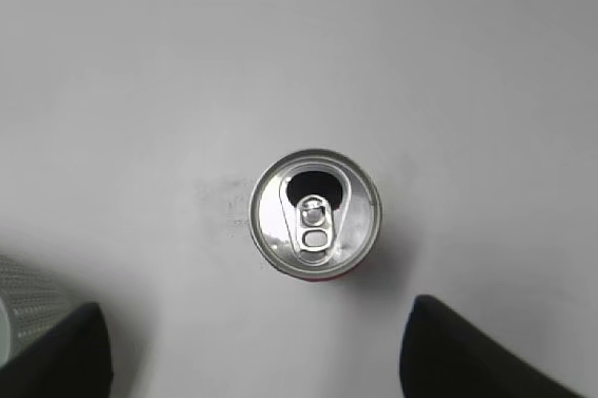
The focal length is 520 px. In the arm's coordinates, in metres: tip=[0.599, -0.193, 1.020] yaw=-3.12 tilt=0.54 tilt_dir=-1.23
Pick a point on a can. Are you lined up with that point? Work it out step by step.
Can: at (315, 201)
Going straight down, the gripper lands at: (311, 298)
Error right in the image: about 0.009 m
Error up in the image: about 0.047 m
Image right, in the arm's axes = (cos(yaw), sin(yaw)) = (cos(-3.12), sin(-3.12)) = (-1.000, -0.022)
Image up, in the arm's axes = (-sin(yaw), cos(yaw)) = (0.022, -1.000)
Move = error right * image right + error up * image up = 0.009 * (-1.000, -0.022) + 0.047 * (0.022, -1.000) = (-0.008, -0.047) m
Goal = tip + move = (0.599, -0.193) + (-0.008, -0.047) = (0.591, -0.240) m
Distance to move = sqrt((-0.008)^2 + (-0.047)^2) = 0.048 m
Lined up (within 0.02 m)? 0.048 >= 0.02, so no
